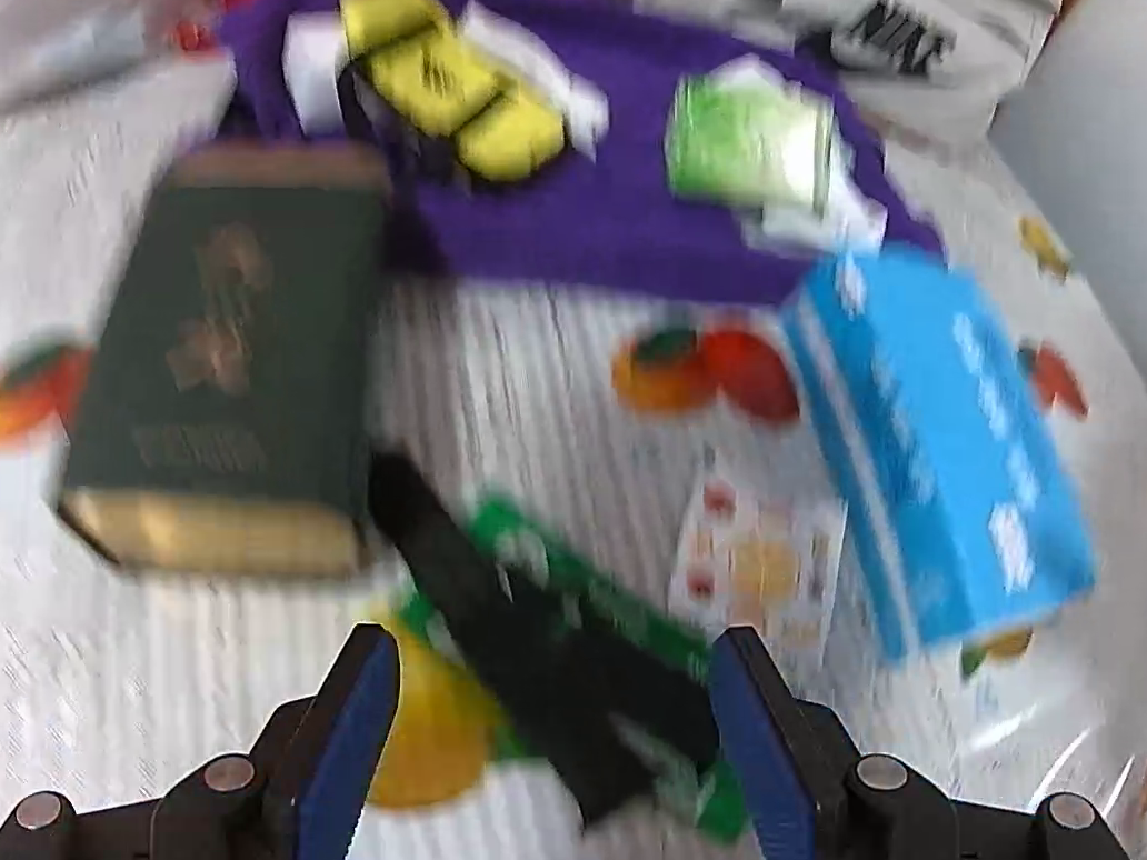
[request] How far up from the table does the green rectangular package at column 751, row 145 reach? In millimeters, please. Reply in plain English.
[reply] As it sits, the green rectangular package at column 751, row 145 is 62 mm tall.
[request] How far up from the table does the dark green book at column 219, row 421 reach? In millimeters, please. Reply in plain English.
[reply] The dark green book at column 219, row 421 stands 63 mm high.
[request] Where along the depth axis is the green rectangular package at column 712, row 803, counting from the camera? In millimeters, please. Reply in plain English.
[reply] From the lens, the green rectangular package at column 712, row 803 is about 187 mm away.
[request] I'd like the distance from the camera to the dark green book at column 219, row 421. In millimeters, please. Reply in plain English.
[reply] The picture puts the dark green book at column 219, row 421 at a depth of 144 mm.
